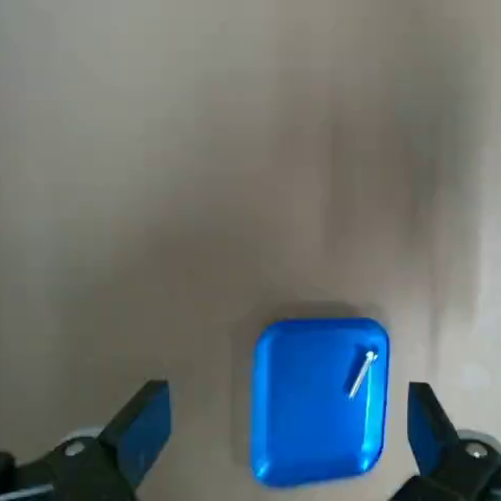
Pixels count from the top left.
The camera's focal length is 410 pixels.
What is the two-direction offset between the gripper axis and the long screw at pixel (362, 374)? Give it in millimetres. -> 38 mm to the right / 37 mm down.
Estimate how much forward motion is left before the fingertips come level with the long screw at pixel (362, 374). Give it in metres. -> 0.099 m.
